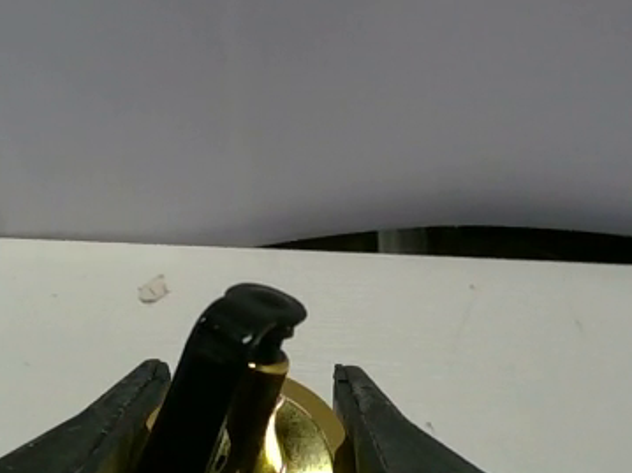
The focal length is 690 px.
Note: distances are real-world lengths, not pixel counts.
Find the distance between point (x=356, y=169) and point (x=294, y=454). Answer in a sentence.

The segment joining point (x=356, y=169) and point (x=294, y=454) has a length of 513 mm.

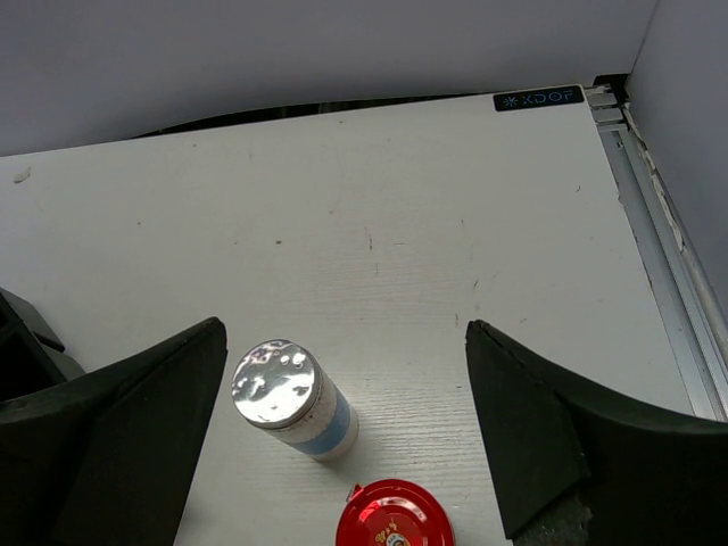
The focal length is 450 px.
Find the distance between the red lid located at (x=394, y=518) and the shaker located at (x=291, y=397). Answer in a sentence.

The segment joining the red lid located at (x=394, y=518) and the shaker located at (x=291, y=397) has a length of 92 mm.

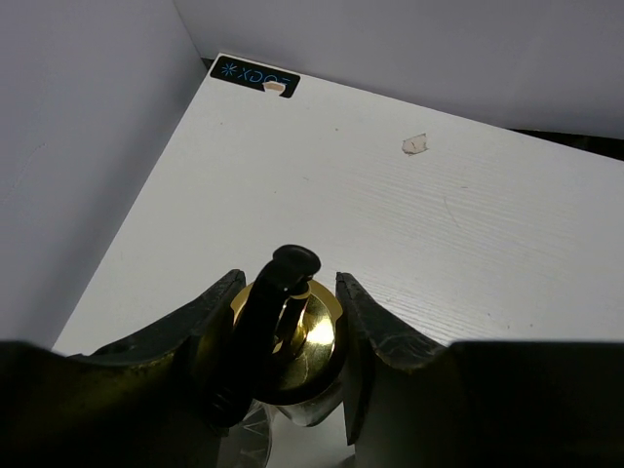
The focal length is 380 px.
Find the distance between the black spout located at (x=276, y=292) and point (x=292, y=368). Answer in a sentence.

The segment joining the black spout located at (x=276, y=292) and point (x=292, y=368) has a length of 23 mm.

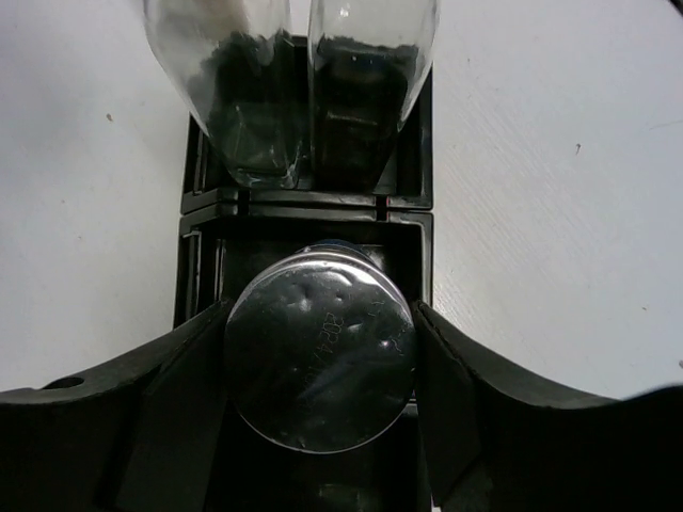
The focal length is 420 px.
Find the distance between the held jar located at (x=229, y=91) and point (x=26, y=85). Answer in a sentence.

The segment joining the held jar located at (x=229, y=91) and point (x=26, y=85) has a length of 268 mm.

